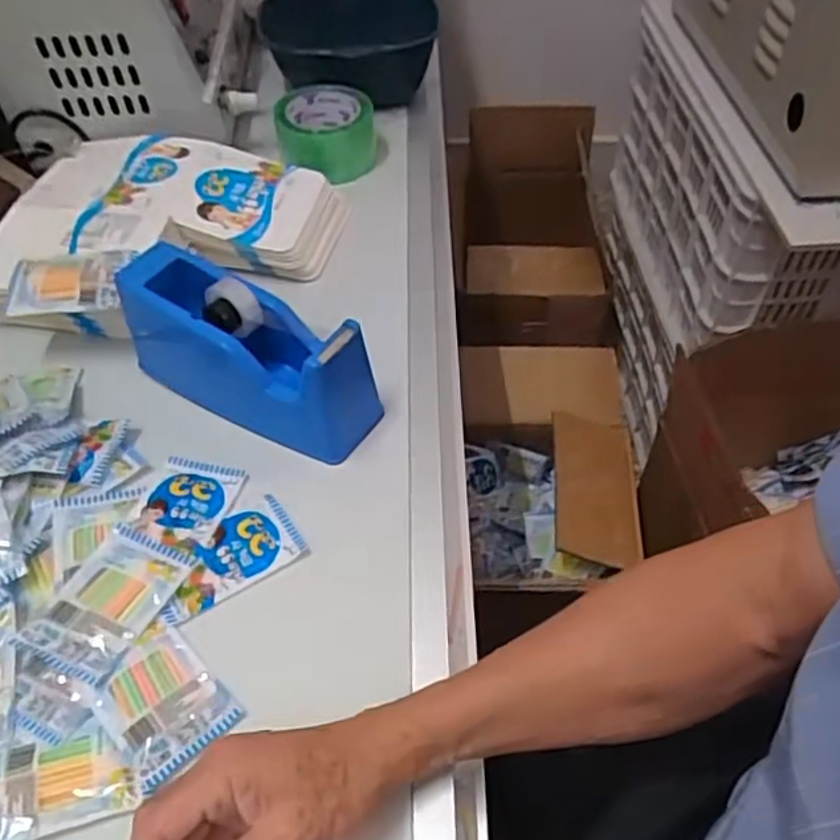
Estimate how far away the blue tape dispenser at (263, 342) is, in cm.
56.2
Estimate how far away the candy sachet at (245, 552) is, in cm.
50.4
